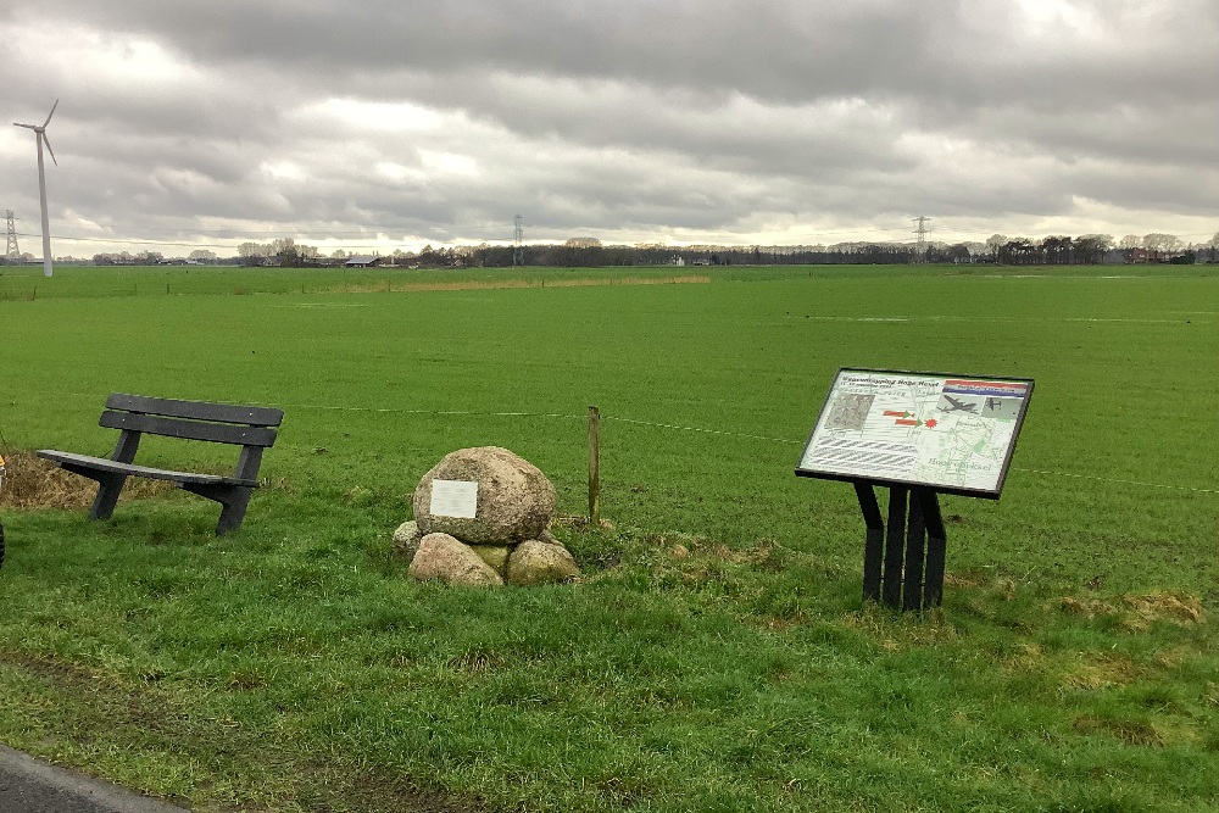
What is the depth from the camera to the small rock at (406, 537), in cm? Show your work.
Edge pixels: (407, 520), (407, 559)
True size parallel to the image plane ~ 26.9 cm
Apparent size = 559 - 520 = 39 px
Focal length ~ 1030 px
Depth = focal length * true size / apparent size = 1030 * 26.9 / 39 = 710.4 cm
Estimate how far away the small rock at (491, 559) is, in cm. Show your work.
Edge pixels: (471, 546), (505, 574)
True size parallel to the image plane ~ 29.6 cm
Apparent size = sqrt((505 - 471)**2 + (574 - 546)**2) = 44 px
Depth = focal length * true size / apparent size = 1030 * 29.6 / 44 = 692.9 cm
